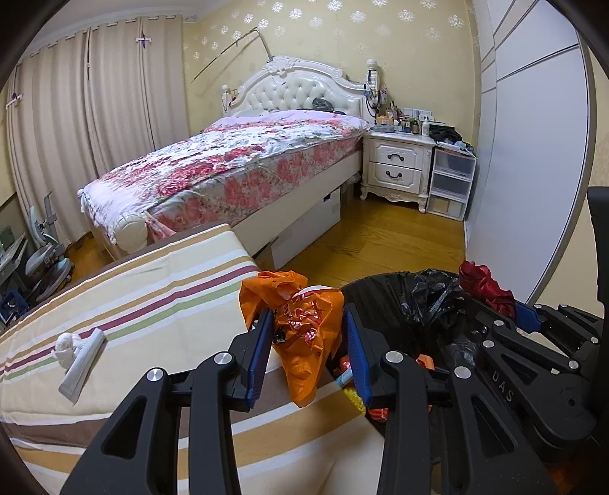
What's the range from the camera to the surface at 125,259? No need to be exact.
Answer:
1 foot
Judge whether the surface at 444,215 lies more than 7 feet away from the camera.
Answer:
nope
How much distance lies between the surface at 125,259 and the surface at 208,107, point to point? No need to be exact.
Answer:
11 feet
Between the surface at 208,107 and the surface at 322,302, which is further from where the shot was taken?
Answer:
the surface at 208,107
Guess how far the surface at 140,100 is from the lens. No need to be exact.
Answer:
6 feet
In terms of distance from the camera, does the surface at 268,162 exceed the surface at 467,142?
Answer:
nope
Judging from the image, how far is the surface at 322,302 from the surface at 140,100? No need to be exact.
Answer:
10 feet
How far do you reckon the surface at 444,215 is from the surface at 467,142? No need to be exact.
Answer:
2 feet
